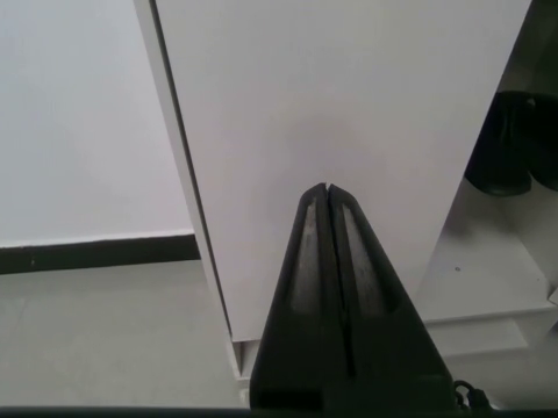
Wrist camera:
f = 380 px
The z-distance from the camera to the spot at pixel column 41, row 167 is 65.1 centimeters.
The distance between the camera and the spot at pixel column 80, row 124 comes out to 60.4 centimeters.
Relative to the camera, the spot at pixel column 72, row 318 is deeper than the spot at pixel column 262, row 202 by 39.1 centimeters.
